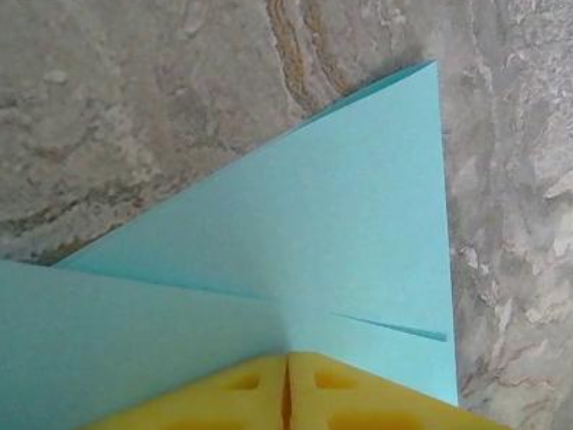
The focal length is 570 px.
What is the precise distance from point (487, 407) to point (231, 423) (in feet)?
0.371

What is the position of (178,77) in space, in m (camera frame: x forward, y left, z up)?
(0.066, 0.013, 0.016)

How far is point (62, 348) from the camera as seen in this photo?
0.066 metres

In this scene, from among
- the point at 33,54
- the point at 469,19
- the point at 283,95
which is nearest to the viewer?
the point at 33,54

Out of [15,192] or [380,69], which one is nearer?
[15,192]

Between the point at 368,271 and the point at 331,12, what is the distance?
4.6 cm

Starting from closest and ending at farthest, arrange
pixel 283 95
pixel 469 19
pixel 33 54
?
pixel 33 54
pixel 283 95
pixel 469 19

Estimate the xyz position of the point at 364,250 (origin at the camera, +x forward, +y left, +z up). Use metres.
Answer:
(0.099, -0.013, -0.006)

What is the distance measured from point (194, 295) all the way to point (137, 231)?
1.3cm

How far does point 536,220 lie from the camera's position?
0.483 feet

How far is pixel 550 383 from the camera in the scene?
0.193 metres

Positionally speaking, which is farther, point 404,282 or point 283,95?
point 404,282

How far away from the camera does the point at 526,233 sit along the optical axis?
0.145m

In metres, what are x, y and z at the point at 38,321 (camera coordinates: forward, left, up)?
(0.063, 0.028, -0.012)

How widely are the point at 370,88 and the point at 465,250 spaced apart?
0.053 meters

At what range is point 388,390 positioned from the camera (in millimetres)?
77

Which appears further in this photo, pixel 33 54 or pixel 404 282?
pixel 404 282

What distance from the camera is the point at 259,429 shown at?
0.068 metres

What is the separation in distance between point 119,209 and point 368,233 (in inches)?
1.85

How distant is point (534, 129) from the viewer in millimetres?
132

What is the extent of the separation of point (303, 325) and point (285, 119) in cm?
3.5

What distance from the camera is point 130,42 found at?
0.198 ft

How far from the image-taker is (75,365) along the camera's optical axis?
0.224 feet
